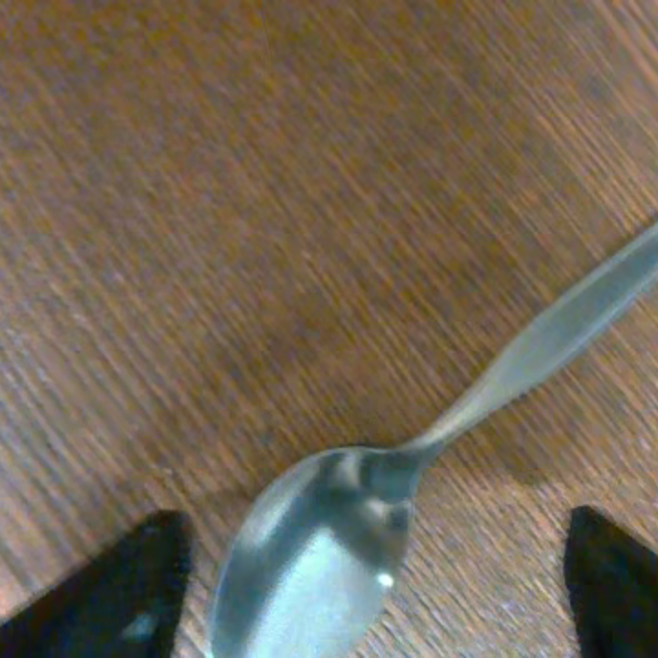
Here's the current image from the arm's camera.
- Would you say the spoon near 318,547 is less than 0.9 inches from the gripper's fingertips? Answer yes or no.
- yes
